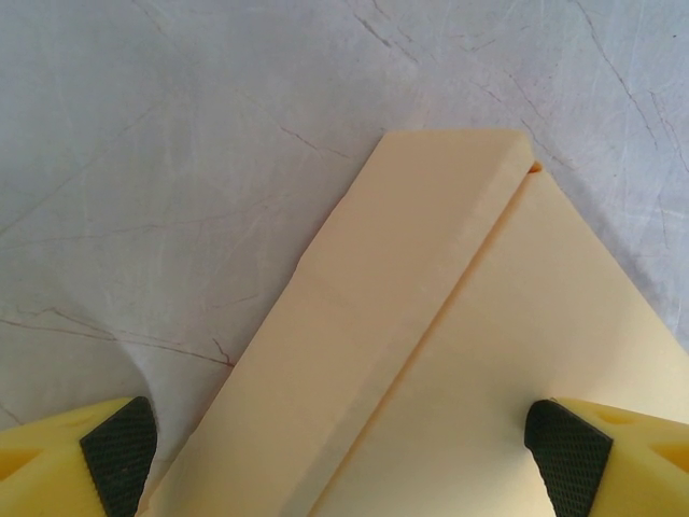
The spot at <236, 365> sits 97 mm from the camera.
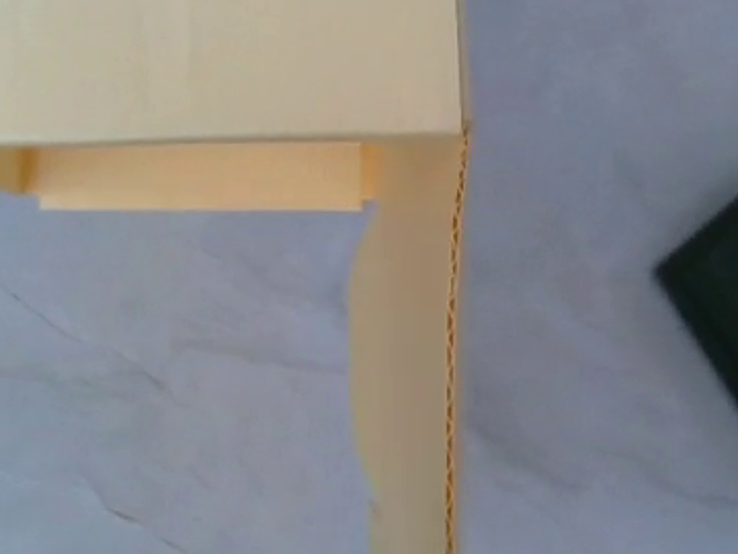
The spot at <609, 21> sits 412 mm from the camera.
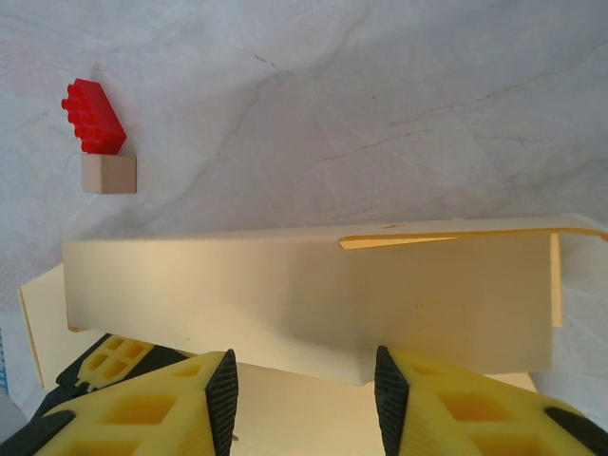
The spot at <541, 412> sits 60 mm from the camera.
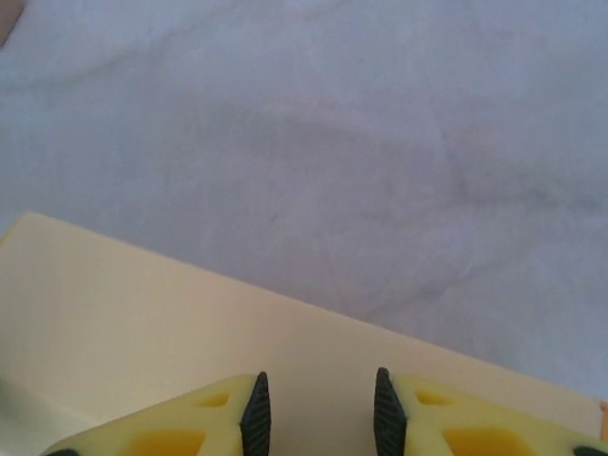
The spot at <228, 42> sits 239 mm from the camera.
